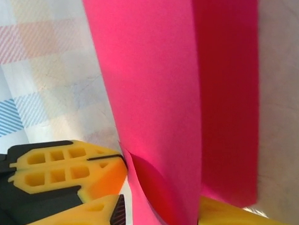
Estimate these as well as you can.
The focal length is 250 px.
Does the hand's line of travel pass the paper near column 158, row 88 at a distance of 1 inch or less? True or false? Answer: False.
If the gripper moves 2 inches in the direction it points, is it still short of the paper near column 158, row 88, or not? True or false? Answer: False.
